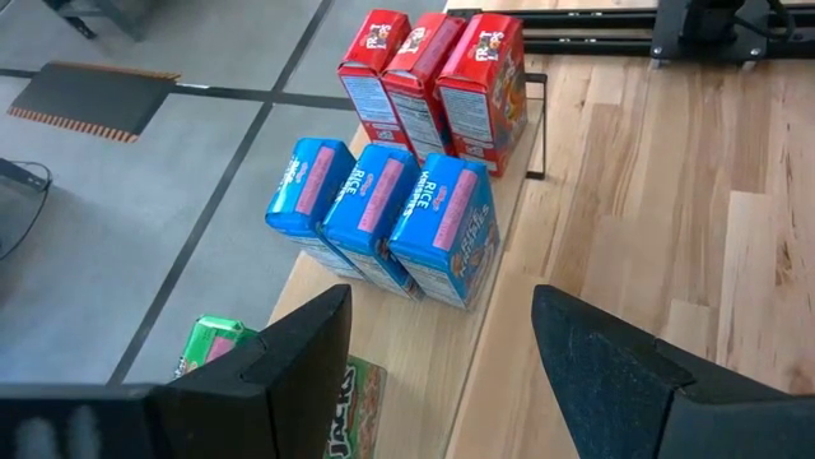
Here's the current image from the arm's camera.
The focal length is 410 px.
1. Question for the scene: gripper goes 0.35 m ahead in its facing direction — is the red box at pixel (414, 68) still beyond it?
No
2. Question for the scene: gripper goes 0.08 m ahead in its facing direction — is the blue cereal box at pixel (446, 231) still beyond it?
Yes
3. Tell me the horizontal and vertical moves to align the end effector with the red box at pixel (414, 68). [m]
For the TCP to aim directly at the red box at pixel (414, 68), the required in-plane correction is 0.008 m to the left and 0.066 m up.
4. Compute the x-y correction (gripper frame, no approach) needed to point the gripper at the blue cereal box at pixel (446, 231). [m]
The sideways and vertical offset from the gripper's axis to the blue cereal box at pixel (446, 231) is 0.011 m to the right and 0.028 m down.
